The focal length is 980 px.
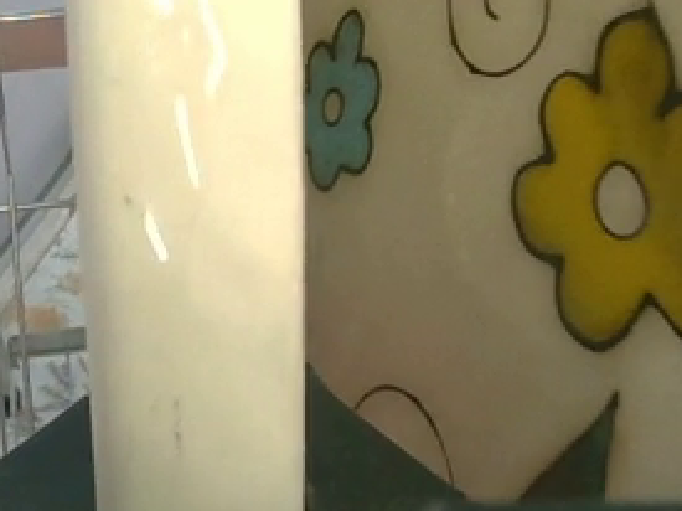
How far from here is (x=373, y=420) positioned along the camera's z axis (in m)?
0.20

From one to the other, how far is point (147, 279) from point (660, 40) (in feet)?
0.31

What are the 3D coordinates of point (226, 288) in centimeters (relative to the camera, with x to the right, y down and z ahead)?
(-0.8, 0.2, 6.6)

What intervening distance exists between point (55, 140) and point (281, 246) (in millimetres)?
648

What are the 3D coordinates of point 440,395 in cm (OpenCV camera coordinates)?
(1.7, 2.5, 17.8)

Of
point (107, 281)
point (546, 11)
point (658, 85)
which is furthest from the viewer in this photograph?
point (546, 11)

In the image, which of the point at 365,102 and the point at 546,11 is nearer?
the point at 546,11

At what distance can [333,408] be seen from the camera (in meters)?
0.10

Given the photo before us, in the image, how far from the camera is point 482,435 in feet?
0.55

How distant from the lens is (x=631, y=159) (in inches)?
5.55

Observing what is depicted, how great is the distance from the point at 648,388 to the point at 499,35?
0.210ft

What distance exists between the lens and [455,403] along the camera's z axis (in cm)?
17.4

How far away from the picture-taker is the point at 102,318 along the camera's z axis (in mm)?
66

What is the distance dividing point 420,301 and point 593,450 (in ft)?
0.16

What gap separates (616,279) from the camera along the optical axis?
0.14m

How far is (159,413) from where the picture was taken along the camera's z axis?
2.61 inches

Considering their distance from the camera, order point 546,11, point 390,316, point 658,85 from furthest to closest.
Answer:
point 390,316 > point 546,11 > point 658,85

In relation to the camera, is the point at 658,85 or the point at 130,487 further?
the point at 658,85

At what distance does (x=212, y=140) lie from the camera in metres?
0.07

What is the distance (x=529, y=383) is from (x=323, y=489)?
0.274 ft

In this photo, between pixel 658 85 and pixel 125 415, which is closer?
pixel 125 415

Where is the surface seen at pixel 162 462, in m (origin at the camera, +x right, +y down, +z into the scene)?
(-0.012, 0.014, 0.067)
